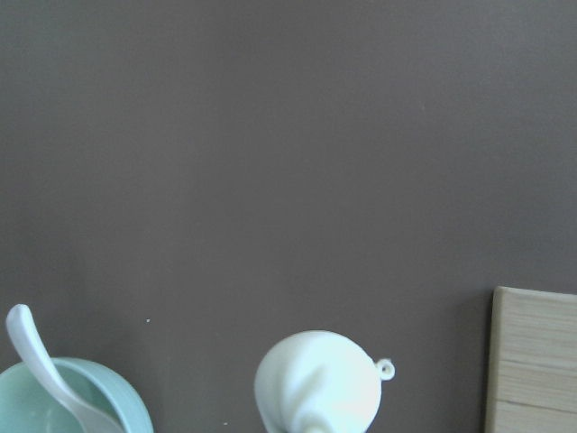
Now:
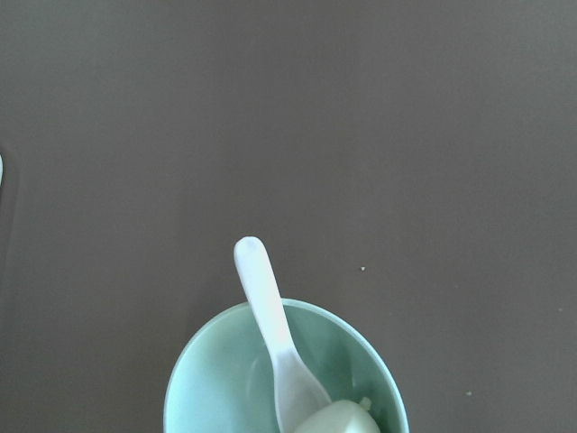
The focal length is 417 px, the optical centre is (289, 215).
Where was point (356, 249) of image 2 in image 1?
[142, 304]
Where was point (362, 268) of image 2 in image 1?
[147, 320]
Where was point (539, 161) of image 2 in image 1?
[277, 228]
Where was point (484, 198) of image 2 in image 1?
[237, 259]
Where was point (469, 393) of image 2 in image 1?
[225, 423]
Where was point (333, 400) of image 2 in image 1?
out of view
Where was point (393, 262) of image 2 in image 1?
[170, 314]
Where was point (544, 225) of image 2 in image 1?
[279, 282]
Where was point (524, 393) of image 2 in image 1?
[264, 421]
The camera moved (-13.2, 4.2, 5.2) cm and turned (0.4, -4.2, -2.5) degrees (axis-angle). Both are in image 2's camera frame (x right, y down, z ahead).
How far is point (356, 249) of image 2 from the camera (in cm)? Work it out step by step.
Match in image 1: (142, 304)
Lens distortion: small
Corrected for the turn = (142, 304) rotated by (-0.4, 4.2, 2.5) degrees = (172, 299)
Parallax in x = 172 − 356 = -184 px
Pixels from centre = 172 − 289 = -117 px
Depth = (focal length × move right − pixels from centre × move ahead) / parallax = (417 × (-13.2) − (-117) × 5.2) / (-184) = (-5504.4 − (-608.4)) / (-184) = -4896 / (-184) = 26.6 cm
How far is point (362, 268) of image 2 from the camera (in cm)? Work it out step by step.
Match in image 1: (147, 320)
Lens distortion: small
Corrected for the turn = (147, 320) rotated by (-0.4, 4.2, 2.5) degrees = (176, 315)
Parallax in x = 176 − 362 = -186 px
Pixels from centre = 176 − 289 = -113 px
Depth = (focal length × move right − pixels from centre × move ahead) / parallax = (417 × (-13.2) − (-113) × 5.2) / (-186) = (-5504.4 − (-587.6)) / (-186) = -4916.8 / (-186) = 26.4 cm
